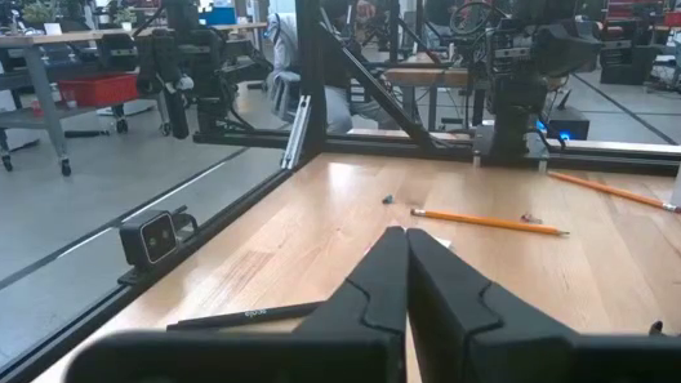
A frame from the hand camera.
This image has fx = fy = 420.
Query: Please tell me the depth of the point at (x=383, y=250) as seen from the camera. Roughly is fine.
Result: 9 centimeters.
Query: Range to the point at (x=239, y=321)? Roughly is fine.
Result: 36 centimeters.
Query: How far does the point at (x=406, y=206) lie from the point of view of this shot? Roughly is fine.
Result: 57 centimeters.
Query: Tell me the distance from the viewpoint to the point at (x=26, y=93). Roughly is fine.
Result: 341 centimeters.
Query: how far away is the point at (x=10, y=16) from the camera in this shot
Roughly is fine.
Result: 287 centimeters.
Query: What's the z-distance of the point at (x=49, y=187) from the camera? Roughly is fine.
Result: 290 centimeters.
